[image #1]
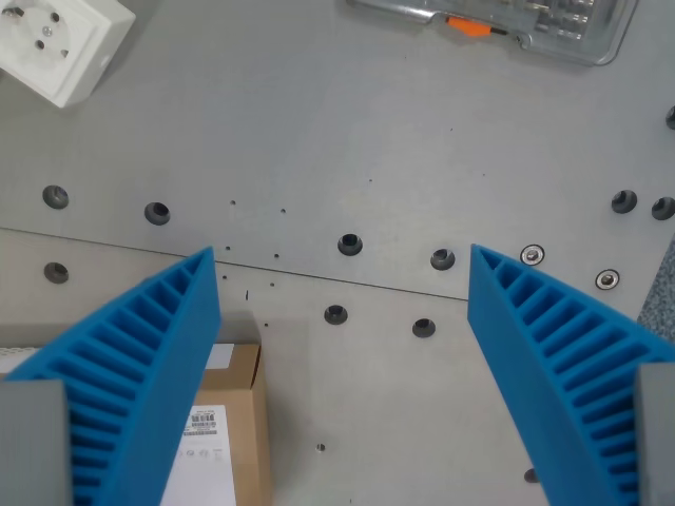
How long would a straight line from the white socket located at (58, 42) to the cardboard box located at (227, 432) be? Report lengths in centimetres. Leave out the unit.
27.6
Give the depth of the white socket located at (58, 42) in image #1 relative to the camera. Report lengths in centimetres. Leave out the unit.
37.1
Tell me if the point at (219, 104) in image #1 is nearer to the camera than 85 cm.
Yes
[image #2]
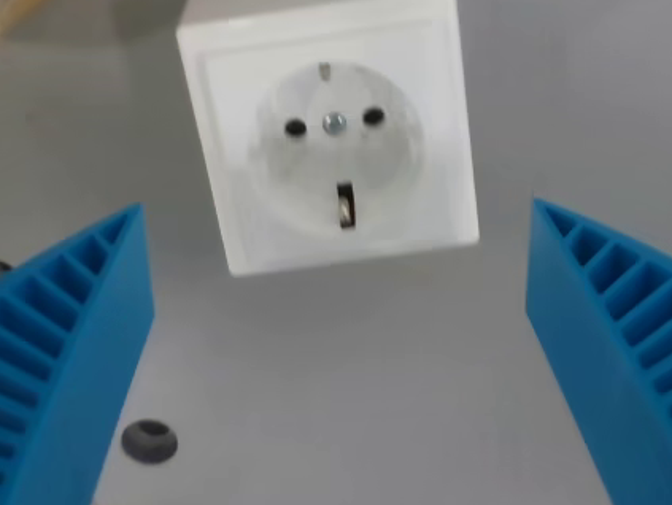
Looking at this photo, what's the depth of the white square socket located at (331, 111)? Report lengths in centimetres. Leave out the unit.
22.5
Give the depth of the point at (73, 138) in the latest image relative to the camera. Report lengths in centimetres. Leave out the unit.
26.2
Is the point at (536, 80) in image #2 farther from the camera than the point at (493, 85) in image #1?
No
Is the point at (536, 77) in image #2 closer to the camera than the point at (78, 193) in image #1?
Yes
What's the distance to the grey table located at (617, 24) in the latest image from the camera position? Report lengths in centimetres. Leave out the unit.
25.0
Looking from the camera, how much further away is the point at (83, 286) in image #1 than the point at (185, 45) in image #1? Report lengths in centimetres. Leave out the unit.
7.3
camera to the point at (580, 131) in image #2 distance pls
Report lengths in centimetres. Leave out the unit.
26.2
